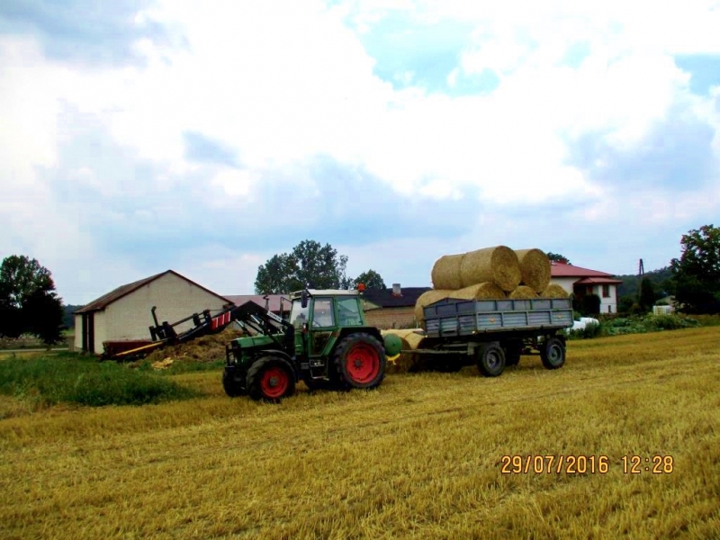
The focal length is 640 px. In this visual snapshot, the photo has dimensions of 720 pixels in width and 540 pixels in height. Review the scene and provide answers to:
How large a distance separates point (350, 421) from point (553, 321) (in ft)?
25.9

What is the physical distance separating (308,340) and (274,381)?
1.14m

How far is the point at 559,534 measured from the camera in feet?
14.0

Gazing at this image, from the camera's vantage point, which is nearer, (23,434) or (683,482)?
(683,482)

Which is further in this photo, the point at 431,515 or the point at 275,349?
the point at 275,349

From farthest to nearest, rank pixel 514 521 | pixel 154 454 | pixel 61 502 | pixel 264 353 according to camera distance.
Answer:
pixel 264 353
pixel 154 454
pixel 61 502
pixel 514 521

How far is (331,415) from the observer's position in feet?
29.8

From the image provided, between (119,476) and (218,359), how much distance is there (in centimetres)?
1808

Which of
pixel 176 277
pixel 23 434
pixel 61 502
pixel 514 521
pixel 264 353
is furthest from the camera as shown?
pixel 176 277

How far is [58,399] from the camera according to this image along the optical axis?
35.2 ft

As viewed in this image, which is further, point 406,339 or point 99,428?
point 406,339

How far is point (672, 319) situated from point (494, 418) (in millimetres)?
28776

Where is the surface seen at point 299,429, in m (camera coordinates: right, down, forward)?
(-0.76, 2.00, 8.04)

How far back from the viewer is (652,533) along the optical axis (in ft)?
14.0

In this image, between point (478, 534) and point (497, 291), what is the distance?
1033 cm

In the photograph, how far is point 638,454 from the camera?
6.03 metres

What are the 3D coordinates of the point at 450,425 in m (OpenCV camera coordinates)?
(1.09, 1.88, 7.77)

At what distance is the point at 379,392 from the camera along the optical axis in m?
11.3

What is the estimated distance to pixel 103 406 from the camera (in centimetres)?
1060

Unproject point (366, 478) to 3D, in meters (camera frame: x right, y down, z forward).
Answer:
(0.06, 1.83, 5.64)

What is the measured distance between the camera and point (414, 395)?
35.5 ft

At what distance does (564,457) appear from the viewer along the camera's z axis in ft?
19.7

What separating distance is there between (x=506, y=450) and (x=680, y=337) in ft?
63.9
